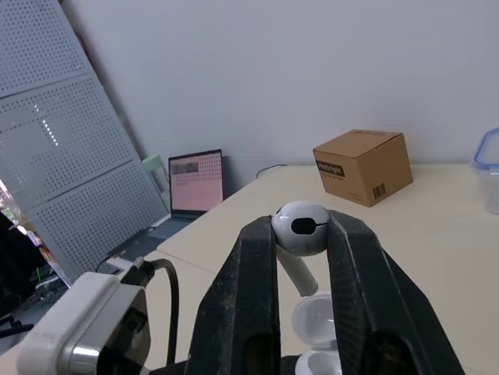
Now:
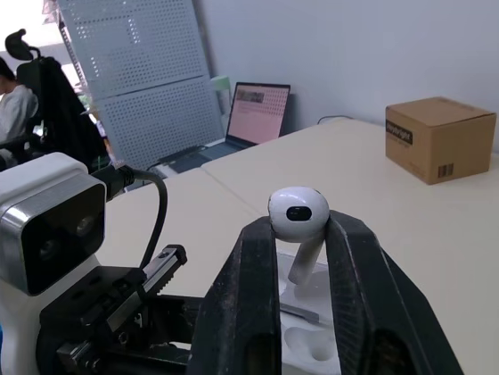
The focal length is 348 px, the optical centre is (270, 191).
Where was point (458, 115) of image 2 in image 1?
[374, 142]
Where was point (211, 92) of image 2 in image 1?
[145, 173]
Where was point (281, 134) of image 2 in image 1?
[225, 196]
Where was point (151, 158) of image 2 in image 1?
[99, 254]
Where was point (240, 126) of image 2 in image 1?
[182, 198]
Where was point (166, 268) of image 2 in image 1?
moved
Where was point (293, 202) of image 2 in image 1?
moved
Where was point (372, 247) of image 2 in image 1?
on the gripper
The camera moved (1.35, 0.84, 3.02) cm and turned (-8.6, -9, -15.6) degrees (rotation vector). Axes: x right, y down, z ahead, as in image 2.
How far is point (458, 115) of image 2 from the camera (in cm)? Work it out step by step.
Same point in image 1: (374, 142)
Lens distortion: small
Without the rotation = (374, 142) rotated by (8.6, 9, 15.6) degrees = (458, 124)
Parallax in y = 124 − 115 = 9 px, too small to triangulate
Estimated depth ≈ 49.3 cm
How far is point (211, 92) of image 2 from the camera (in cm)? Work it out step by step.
Same point in image 1: (145, 173)
Lens distortion: small
Without the rotation = (145, 173) rotated by (8.6, 9, 15.6) degrees = (217, 97)
Parallax in x = 217 − 211 = 6 px, too small to triangulate
Estimated depth ≈ 118.6 cm
